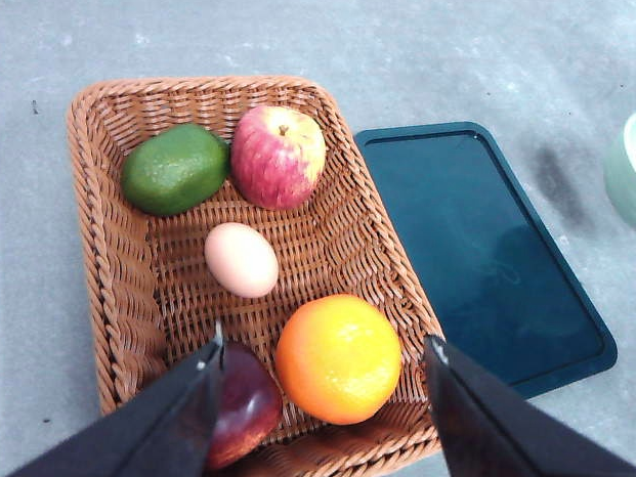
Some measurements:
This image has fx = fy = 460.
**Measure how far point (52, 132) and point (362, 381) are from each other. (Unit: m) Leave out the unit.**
0.316

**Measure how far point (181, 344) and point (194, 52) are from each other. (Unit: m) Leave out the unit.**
0.302

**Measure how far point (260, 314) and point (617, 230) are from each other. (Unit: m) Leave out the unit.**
0.384

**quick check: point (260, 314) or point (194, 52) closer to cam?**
point (260, 314)

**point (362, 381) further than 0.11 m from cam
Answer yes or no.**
Yes

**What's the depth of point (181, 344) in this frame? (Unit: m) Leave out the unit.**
0.311

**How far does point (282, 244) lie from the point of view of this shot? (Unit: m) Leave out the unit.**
0.367

